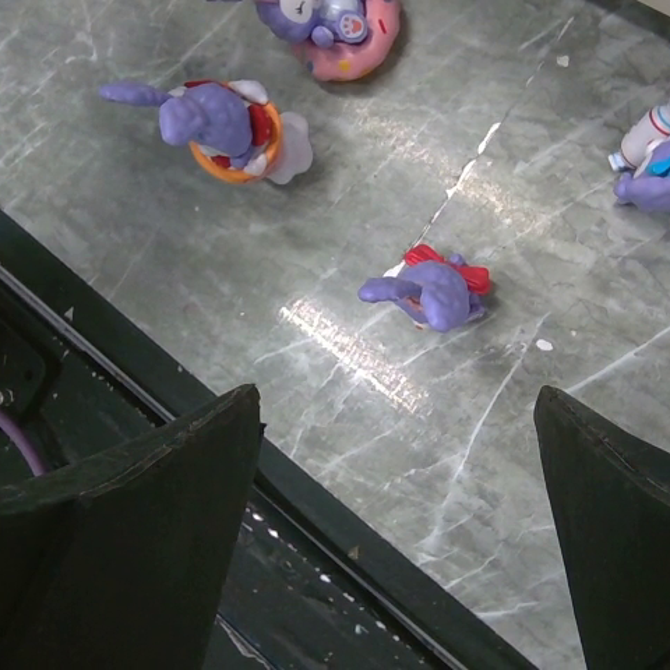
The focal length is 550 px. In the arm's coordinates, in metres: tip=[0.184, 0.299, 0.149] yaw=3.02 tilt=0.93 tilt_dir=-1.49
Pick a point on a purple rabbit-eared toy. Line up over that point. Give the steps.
Purple rabbit-eared toy: pixel (345, 24)
Spot straight below the gripper: (480, 375)
Error right in the picture ≈ -0.062 m
Error up in the picture ≈ 0.174 m
Picture right, in the arm's axes = (cos(yaw), sin(yaw)) = (cos(3.02), sin(3.02)) = (-0.993, 0.121)
Picture up, in the arm's axes = (-sin(yaw), cos(yaw)) = (-0.121, -0.993)
Move = error right · picture right + error up · picture up = -0.062 · (-0.993, 0.121) + 0.174 · (-0.121, -0.993) = (0.041, -0.180) m
Goal = tip + move = (0.184, 0.299) + (0.041, -0.180) = (0.225, 0.119) m
Length of the move = √(0.041² + (-0.180)²) = 0.185 m
Already lined up (within 0.02 m)? 0.185 ≥ 0.02, so no
